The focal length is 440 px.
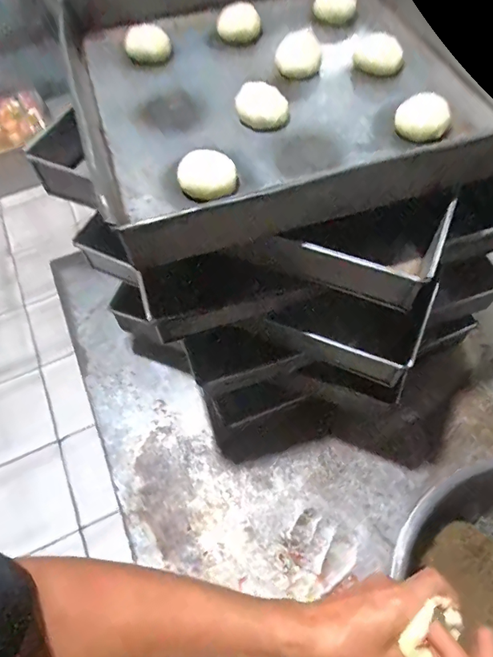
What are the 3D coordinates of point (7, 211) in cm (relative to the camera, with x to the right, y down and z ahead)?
(-111.5, -54.7, 204.6)

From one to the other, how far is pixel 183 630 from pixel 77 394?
1313 millimetres

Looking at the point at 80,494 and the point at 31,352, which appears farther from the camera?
the point at 31,352

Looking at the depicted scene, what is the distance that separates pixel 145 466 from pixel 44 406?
40.71 inches

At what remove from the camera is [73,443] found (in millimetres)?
1495

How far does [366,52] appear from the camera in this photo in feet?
1.737

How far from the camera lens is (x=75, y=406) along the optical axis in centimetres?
152.5

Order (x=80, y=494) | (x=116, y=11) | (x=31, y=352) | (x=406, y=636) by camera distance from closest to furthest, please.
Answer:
(x=406, y=636) → (x=116, y=11) → (x=80, y=494) → (x=31, y=352)

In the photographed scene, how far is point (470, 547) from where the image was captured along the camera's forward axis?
1.831 feet

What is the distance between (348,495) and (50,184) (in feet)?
1.915

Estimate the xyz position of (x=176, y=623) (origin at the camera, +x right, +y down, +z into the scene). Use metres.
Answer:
(-0.056, 0.234, 0.347)

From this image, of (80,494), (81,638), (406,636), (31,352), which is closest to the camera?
(81,638)

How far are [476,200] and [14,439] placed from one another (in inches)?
61.39

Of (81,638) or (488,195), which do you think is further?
(488,195)

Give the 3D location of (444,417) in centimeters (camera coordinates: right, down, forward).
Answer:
(31.3, 14.0, 69.4)

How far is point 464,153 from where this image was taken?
1.329 feet

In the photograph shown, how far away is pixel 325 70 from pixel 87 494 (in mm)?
1441

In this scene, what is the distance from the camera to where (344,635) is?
14.50 inches

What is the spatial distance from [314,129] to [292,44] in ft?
0.410

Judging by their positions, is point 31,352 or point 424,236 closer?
point 424,236

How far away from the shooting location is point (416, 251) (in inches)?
18.06

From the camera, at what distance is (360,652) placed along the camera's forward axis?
365 millimetres

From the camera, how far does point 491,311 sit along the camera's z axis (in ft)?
2.534
